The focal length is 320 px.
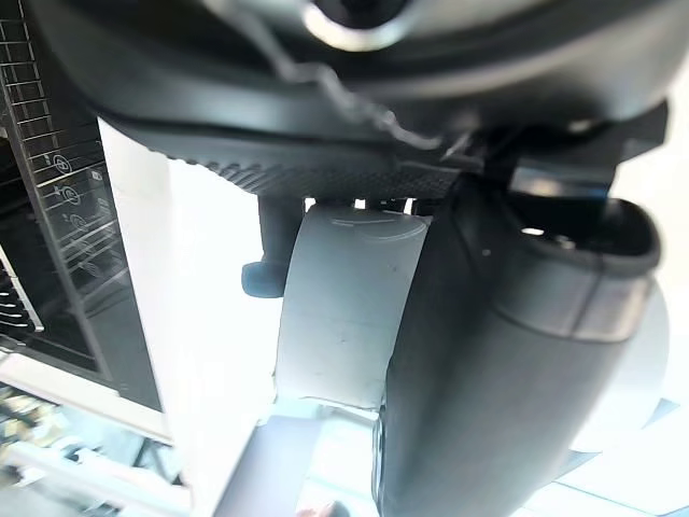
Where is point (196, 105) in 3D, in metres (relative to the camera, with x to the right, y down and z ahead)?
(-0.023, -0.024, 0.046)

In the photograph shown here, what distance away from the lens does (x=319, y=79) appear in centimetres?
4.2

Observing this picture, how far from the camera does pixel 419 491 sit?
0.225ft

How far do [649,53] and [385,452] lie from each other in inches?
3.41

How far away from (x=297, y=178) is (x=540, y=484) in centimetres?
7.8

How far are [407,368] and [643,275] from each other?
0.044m

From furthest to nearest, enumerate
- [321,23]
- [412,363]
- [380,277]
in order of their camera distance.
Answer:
[380,277] > [412,363] > [321,23]

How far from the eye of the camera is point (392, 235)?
0.301 feet

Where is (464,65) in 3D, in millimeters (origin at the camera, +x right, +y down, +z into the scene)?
(13, -25, 39)

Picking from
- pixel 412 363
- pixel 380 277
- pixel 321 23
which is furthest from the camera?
pixel 380 277

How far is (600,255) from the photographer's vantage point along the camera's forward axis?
0.135ft

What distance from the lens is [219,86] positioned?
0.140 ft

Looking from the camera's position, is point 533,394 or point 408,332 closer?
point 533,394

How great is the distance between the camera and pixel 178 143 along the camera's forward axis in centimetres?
5.4

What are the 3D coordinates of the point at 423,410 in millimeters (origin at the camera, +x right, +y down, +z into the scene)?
(12, 26, 62)

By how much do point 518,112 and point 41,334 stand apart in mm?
570

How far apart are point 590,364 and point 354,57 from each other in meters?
0.052

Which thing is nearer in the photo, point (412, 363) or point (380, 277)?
point (412, 363)

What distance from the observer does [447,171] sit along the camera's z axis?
0.064 m

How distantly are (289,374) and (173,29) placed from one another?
3.20 inches

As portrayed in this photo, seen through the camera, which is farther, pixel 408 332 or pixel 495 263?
pixel 408 332

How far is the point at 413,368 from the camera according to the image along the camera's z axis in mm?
66

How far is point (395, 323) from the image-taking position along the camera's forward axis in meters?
0.086
